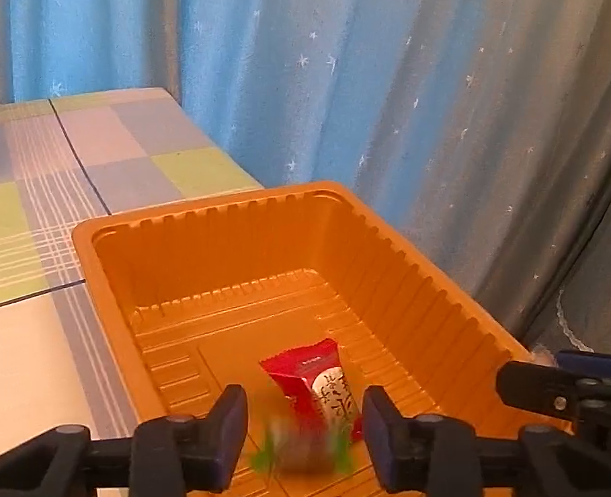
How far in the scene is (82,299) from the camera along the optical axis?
1.091 feet

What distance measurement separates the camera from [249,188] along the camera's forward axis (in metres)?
0.50

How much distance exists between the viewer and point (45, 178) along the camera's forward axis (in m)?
0.45

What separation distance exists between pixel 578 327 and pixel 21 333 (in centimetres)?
111.3

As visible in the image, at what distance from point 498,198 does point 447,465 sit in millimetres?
1010

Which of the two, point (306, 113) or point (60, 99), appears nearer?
point (60, 99)

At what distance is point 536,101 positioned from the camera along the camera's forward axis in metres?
0.88

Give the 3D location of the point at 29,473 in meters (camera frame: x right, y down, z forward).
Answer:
(-0.051, 0.040, 0.075)

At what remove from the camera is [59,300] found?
32.6cm

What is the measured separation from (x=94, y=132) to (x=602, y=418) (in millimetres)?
564

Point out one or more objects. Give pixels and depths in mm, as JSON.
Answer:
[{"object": "green-tipped sweet", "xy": [304, 449], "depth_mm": 266}]

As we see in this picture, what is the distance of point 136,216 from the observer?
31.7 cm

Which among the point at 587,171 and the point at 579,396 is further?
the point at 587,171

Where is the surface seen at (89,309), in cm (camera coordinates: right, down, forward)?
(-15.1, 4.1, 32.7)

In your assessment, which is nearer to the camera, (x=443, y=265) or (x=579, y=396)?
(x=579, y=396)

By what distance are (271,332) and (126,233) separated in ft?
0.39

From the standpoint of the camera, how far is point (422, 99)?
914 mm

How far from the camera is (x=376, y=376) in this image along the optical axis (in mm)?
328
